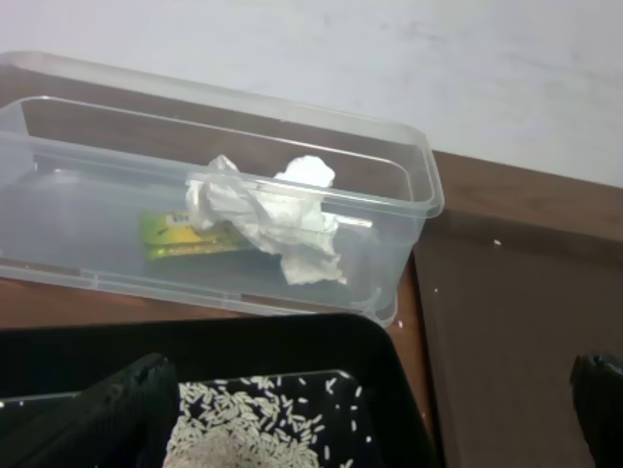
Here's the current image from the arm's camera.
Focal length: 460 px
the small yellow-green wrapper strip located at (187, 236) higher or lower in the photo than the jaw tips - Higher.
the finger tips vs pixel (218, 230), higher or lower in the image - Lower.
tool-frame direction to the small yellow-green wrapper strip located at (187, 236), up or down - Down.
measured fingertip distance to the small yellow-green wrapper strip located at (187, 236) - 0.228 m.
